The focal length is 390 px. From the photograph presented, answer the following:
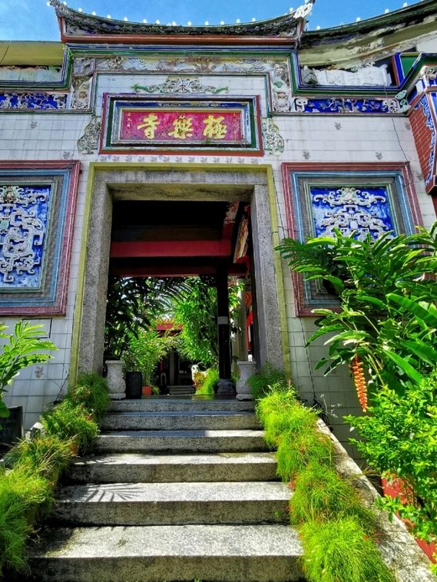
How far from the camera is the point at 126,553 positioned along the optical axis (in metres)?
2.00

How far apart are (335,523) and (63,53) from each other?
7147 mm

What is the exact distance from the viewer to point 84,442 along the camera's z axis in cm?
302

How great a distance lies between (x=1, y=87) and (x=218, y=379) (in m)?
6.12

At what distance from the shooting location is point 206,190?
504cm

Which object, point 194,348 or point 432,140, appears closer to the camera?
point 432,140

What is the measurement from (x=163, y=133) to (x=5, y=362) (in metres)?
3.61

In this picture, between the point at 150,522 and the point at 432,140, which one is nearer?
the point at 150,522

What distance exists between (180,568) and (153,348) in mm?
11306

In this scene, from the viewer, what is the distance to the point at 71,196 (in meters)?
4.66

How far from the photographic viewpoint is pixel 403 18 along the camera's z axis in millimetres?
5958

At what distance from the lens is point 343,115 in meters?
5.28

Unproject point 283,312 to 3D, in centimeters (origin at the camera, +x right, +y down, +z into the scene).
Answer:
(74, 25, 446)

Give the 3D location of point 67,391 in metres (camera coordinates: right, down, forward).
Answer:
(-1.54, 1.02, 3.96)

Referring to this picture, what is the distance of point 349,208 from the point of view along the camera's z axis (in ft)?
16.0

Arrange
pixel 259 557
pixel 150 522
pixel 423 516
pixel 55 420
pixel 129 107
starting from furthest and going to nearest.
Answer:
pixel 129 107
pixel 55 420
pixel 150 522
pixel 259 557
pixel 423 516

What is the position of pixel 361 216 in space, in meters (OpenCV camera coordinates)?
(1.78, -0.93, 4.85)

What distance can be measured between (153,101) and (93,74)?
971 millimetres

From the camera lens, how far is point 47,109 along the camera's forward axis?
503 cm

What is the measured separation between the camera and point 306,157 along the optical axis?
507cm

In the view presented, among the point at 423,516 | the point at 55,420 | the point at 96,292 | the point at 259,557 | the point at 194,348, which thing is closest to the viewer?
the point at 423,516

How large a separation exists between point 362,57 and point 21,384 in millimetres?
6670
